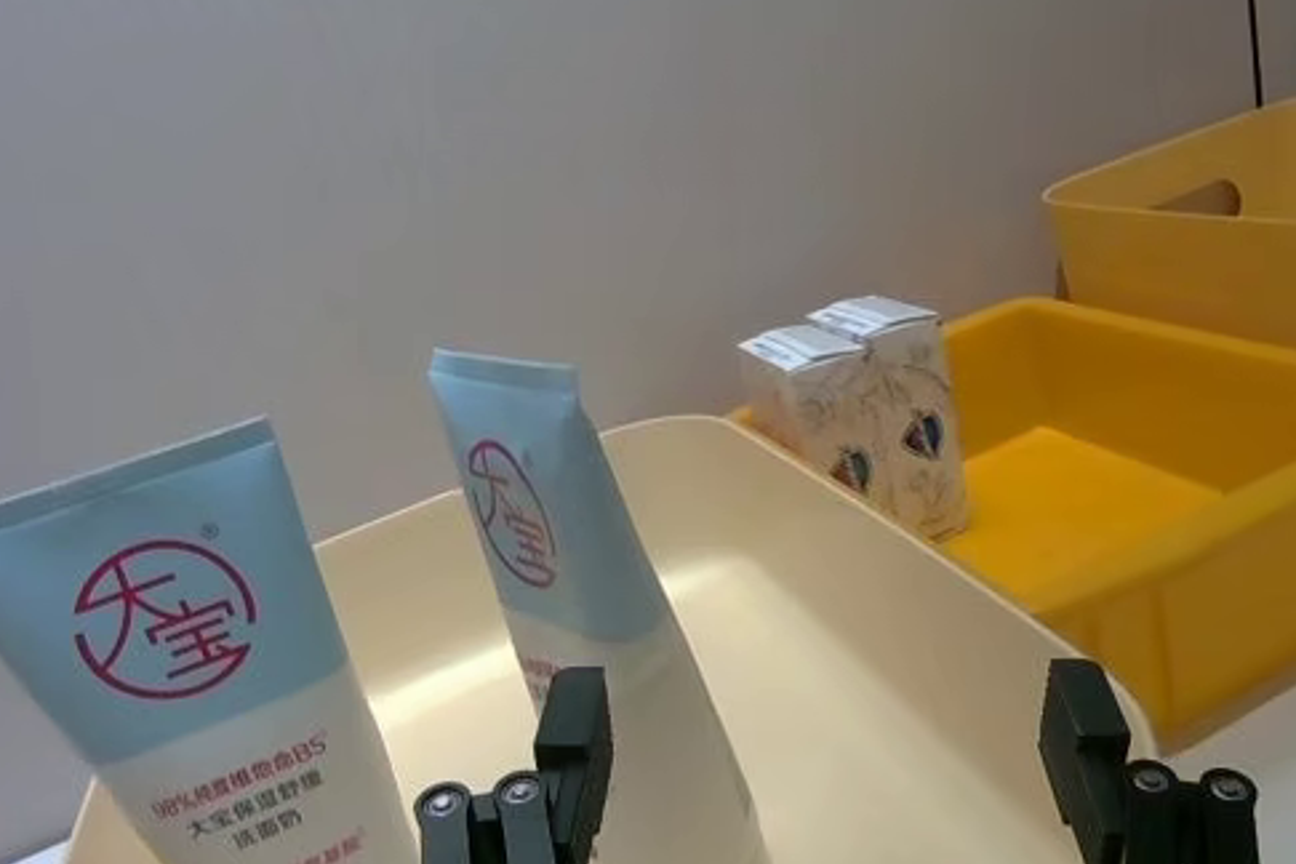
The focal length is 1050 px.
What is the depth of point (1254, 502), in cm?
30.2
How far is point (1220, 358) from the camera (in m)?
0.412
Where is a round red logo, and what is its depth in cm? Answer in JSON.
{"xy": [513, 521], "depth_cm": 25.1}
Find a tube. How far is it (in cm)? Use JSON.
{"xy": [150, 596], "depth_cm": 24.5}
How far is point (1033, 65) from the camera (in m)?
0.511
